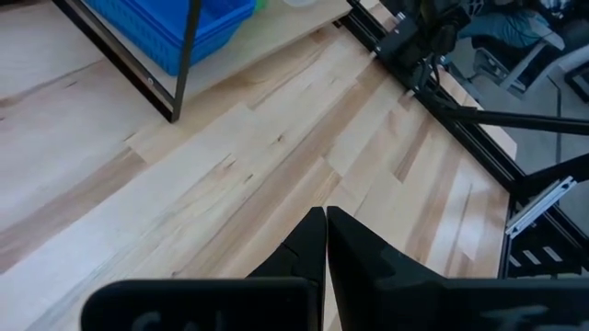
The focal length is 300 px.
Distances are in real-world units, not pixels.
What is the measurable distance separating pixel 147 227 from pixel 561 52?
7.301ft

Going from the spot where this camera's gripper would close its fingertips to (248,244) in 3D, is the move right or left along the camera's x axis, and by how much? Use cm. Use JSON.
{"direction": "left", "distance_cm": 6.5}

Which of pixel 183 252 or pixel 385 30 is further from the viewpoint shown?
pixel 385 30

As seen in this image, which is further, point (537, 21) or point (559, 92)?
point (559, 92)

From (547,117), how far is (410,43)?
0.909 feet

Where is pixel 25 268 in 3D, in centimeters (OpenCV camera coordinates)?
(-21.8, 8.1, 23.7)

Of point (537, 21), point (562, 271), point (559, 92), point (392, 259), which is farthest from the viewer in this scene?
point (559, 92)

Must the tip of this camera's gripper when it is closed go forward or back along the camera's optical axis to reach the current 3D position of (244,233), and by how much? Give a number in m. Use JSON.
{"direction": "forward", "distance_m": 0.223}

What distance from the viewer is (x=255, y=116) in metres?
0.406

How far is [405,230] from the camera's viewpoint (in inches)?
17.79

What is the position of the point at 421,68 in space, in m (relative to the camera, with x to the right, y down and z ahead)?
(0.251, -0.202, 0.598)

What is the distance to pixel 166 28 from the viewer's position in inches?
9.92

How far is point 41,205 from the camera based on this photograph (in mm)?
258

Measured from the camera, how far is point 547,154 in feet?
8.848

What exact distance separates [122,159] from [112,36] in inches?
5.07

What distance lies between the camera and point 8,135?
26.7 centimetres

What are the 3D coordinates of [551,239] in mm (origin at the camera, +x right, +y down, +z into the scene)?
(567, 158, 657)

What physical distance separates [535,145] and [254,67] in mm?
3125

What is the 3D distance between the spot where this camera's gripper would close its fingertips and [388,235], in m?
0.352

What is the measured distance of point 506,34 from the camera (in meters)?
1.762

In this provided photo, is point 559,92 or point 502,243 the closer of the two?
point 502,243

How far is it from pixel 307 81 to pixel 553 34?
1.890 m

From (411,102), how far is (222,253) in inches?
19.03

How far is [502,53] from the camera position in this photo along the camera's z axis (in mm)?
1840

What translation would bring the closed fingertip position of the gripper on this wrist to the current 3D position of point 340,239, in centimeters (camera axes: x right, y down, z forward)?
(0.2, 0.0, -2.9)

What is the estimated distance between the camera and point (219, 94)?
39.4 cm

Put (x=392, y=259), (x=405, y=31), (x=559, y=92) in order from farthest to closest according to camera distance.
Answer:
1. (x=559, y=92)
2. (x=405, y=31)
3. (x=392, y=259)
